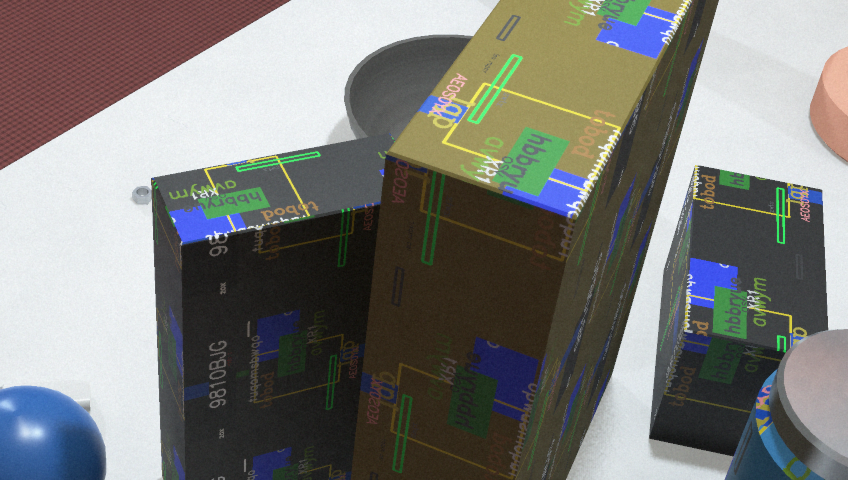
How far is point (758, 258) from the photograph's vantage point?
2.168 ft

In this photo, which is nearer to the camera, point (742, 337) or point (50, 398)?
point (50, 398)

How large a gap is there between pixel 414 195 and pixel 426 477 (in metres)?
0.117

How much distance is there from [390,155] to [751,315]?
0.301m

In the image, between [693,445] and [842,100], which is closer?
[693,445]

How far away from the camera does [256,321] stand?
52.4cm

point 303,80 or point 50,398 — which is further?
point 303,80

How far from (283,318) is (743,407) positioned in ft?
0.775

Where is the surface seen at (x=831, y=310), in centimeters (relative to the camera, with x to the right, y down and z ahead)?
(22.0, 3.8, 75.1)

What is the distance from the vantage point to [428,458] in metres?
0.454

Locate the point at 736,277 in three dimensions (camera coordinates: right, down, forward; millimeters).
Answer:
(146, 17, 649)

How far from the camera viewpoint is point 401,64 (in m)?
0.819

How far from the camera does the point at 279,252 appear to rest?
50.5cm

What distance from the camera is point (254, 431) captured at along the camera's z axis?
567mm

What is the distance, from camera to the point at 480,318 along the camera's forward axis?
1.331ft

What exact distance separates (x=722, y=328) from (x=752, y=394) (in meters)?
0.038

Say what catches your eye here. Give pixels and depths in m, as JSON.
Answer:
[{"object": "nut", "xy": [142, 191], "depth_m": 0.762}]

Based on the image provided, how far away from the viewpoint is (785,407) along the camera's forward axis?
50.3 centimetres
